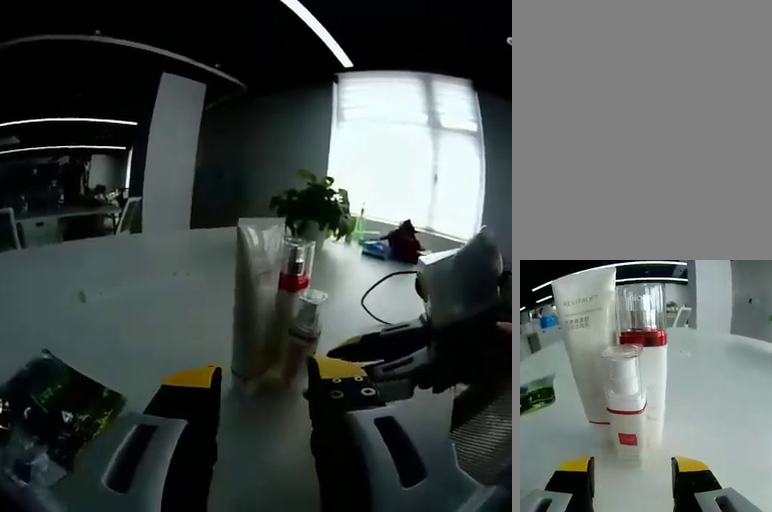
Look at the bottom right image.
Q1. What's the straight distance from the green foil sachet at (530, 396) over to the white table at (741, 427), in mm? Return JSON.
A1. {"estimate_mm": 411}

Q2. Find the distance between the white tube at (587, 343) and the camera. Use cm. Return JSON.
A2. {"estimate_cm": 12}

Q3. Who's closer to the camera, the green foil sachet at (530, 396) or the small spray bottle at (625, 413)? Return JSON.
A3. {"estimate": "small spray bottle"}

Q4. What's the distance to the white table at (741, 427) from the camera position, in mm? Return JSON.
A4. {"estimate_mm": 187}

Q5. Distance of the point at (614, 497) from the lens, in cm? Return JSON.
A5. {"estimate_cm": 11}

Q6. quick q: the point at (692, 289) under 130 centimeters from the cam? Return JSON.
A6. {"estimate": false}

